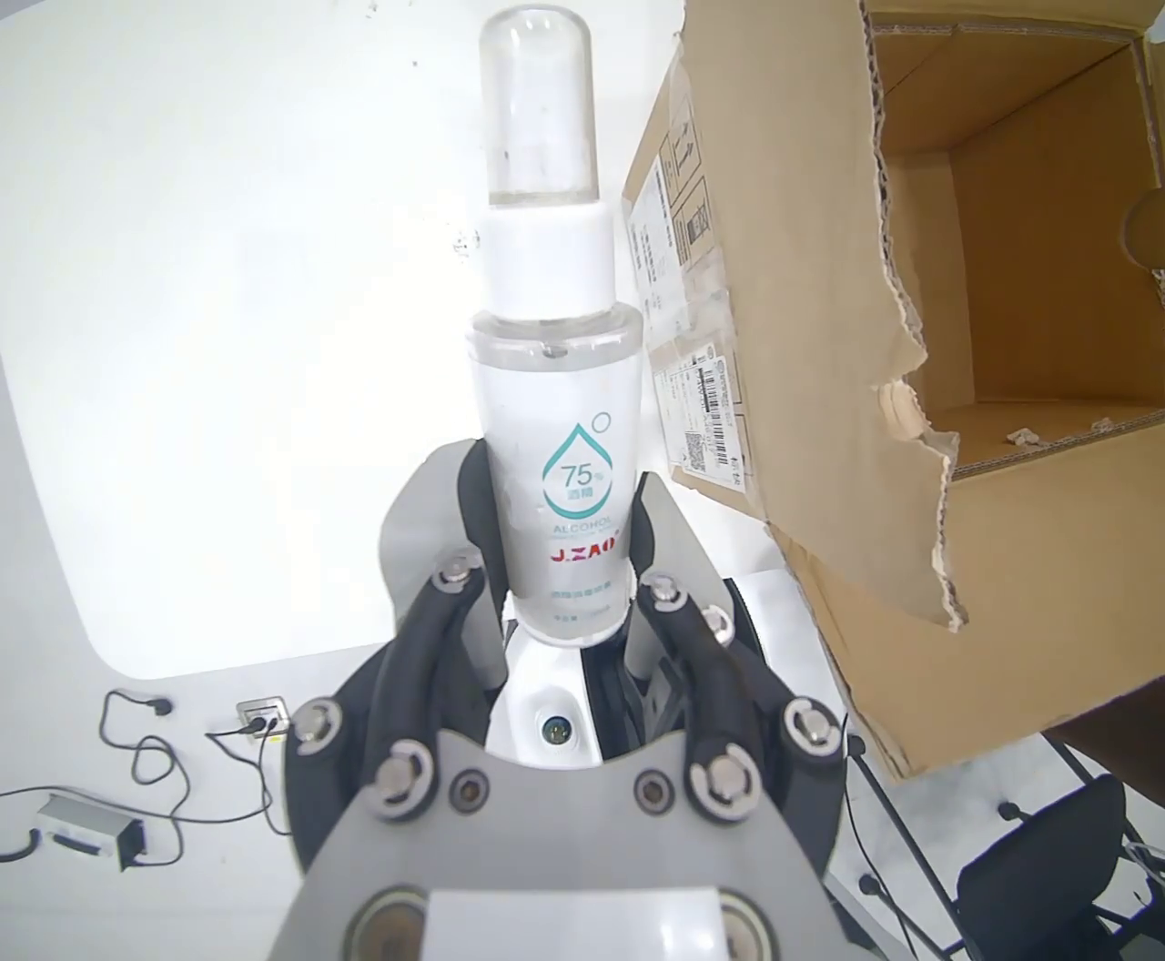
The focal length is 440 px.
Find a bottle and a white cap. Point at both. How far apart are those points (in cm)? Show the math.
Bottle: at (556, 359), depth ~ 8.8 cm
White cap: at (548, 245), depth ~ 8.2 cm
Difference in the image plane ~ 2.1 cm
Depth difference = 8.8 - 8.2 = 0.6 cm
Distance = sqrt(difference in the image plane**2 + depth difference**2) = sqrt(2.1**2 + 0.6**2) = 2.2 cm
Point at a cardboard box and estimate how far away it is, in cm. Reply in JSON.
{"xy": [1021, 291], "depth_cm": 31.6}
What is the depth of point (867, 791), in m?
1.19
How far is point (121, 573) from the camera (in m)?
0.36
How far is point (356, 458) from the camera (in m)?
0.36
